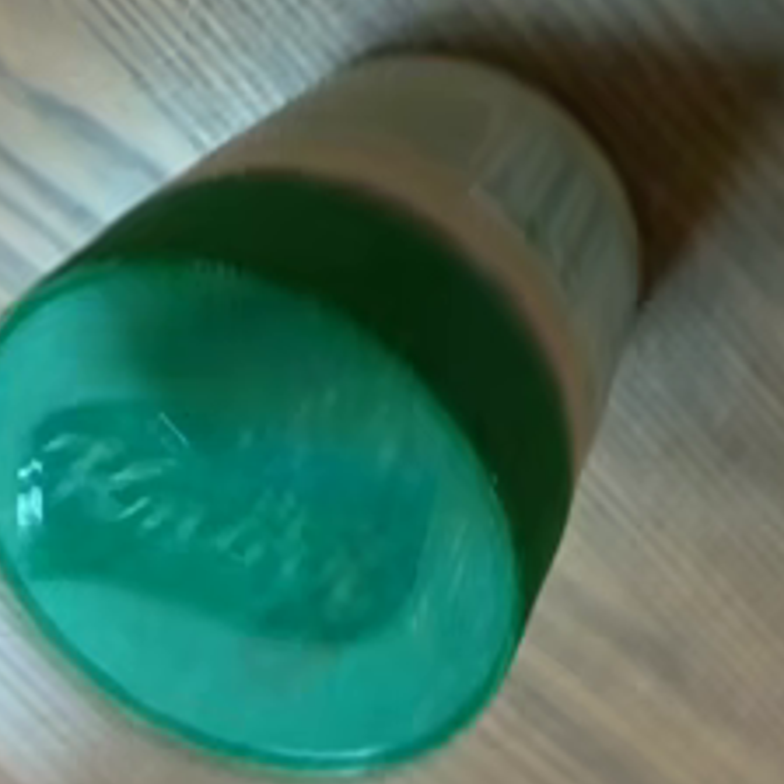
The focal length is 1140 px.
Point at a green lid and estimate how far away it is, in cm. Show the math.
Position in the image: (267, 463)
Opposite edges: (71, 263), (494, 687)
Span in the image = sqrt((494 - 71)**2 + (687 - 263)**2) = 599 px
Physical span ~ 6.1 cm
Distance = focal length * physical span / span in the image = 1140 * 6.1 / 599 = 11.6 cm
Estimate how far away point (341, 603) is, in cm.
11.8
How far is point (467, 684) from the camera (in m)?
0.118
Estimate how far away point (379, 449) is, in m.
0.110
